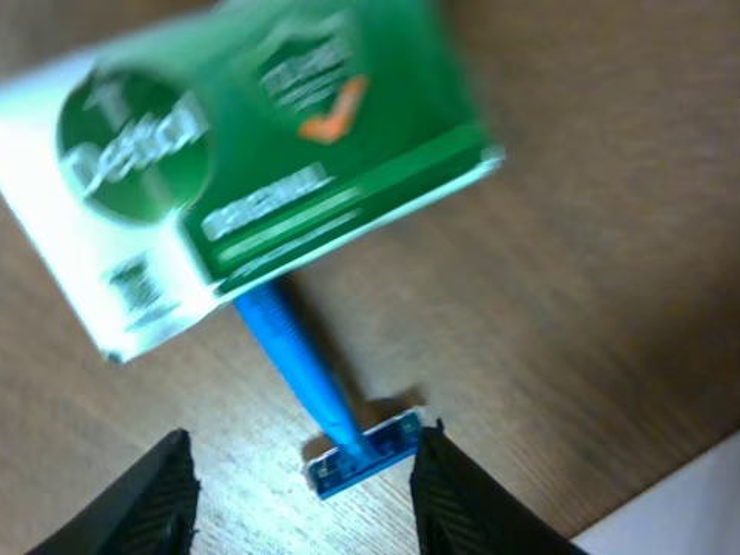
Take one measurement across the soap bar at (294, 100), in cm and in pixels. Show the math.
Real size: about 8.6 cm
Opposite edges: (29, 236), (441, 25)
Apparent size = sqrt((441 - 29)^2 + (236 - 25)^2) = 463 px
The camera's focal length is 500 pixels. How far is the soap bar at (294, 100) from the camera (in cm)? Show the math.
Distance from the camera = focal length * real size / apparent size = 500 * 8.6 / 463 = 9.3 cm
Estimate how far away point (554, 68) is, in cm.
12.5
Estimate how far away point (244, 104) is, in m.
0.088
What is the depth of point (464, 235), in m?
0.139
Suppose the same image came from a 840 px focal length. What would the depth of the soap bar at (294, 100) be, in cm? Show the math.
Distance from the camera = focal length * real size / apparent size = 840 * 8.6 / 463 = 15.6 cm
